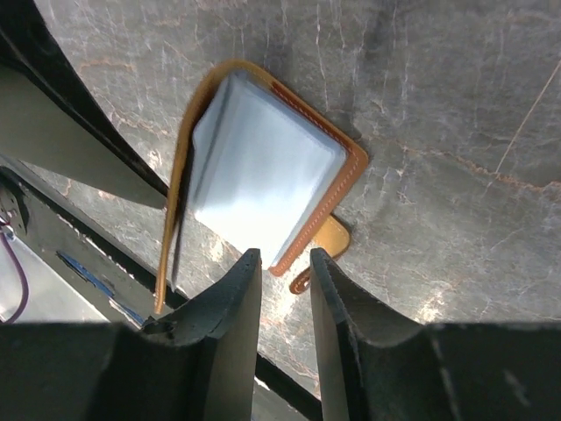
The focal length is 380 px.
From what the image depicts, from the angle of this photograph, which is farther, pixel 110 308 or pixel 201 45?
pixel 110 308

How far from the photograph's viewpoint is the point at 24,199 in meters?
0.447

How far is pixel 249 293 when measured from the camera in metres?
0.103

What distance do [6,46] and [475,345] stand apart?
0.131 m

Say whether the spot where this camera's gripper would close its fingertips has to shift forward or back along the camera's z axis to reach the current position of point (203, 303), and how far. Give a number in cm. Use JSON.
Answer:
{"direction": "back", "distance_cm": 5.8}

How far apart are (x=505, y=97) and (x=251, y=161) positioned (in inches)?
4.44

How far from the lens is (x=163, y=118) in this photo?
0.786 feet

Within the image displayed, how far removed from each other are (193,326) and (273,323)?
202 millimetres

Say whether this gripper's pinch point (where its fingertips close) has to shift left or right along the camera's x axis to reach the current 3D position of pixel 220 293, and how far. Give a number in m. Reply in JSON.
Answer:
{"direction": "left", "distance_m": 0.018}

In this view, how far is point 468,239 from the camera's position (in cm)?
15.8

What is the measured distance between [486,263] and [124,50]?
0.232m

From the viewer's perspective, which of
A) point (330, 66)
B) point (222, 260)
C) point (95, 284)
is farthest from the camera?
point (95, 284)

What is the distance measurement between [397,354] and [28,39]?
129 mm

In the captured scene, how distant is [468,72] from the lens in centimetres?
13.1

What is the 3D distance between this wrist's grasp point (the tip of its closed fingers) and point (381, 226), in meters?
0.057

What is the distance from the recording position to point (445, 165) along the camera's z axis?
0.150 meters

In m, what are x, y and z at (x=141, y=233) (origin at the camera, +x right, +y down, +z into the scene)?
(-0.118, 0.020, 0.323)

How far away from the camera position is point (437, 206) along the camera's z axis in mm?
160

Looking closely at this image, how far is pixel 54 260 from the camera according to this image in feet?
1.535

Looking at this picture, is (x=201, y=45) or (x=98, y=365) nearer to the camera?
(x=98, y=365)

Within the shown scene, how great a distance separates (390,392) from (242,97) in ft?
0.503

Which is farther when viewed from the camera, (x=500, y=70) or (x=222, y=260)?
(x=222, y=260)

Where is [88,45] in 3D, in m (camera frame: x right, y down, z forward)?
(-0.126, -0.109, 0.252)

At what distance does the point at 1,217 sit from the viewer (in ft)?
1.653

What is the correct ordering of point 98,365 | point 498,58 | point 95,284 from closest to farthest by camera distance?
point 98,365 < point 498,58 < point 95,284

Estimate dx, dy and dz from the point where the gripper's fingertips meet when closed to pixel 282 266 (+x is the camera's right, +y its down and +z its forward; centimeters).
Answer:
(-0.1, 1.6, 8.3)

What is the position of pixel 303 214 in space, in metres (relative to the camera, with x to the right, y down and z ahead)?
(0.012, 0.002, 0.193)
